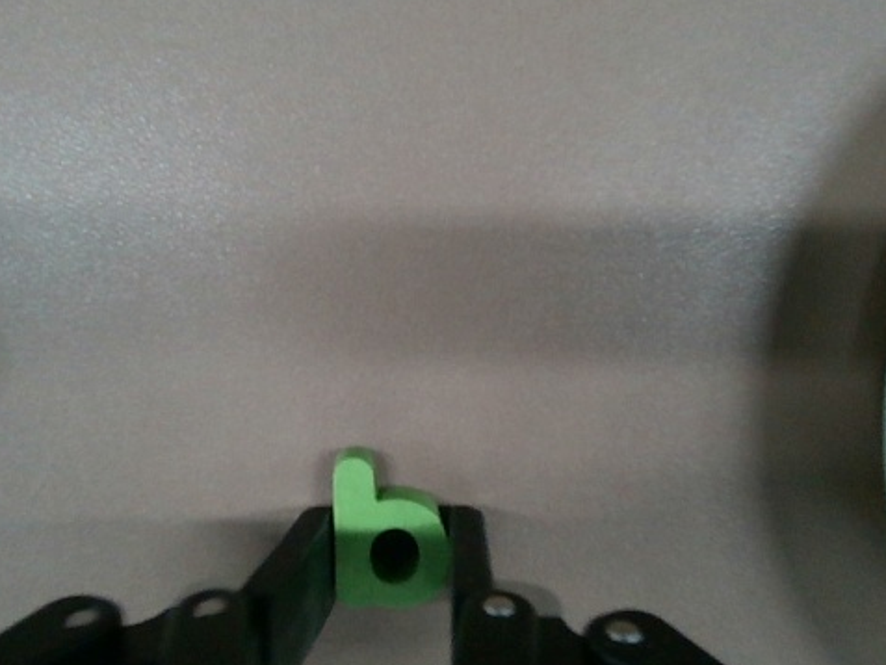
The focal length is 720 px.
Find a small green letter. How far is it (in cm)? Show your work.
Location: (390, 534)
Edge pixels: (335, 529), (441, 524)
Apparent span = sqrt((441 - 335)^2 + (529 - 524)^2) = 106 px
True span ≈ 2.2 cm
Depth = focal length * true span / apparent span = 720 * 2.2 / 106 = 14.9 cm
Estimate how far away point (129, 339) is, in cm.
15.0
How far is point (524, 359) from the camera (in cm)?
15.4
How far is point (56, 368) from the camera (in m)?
0.150
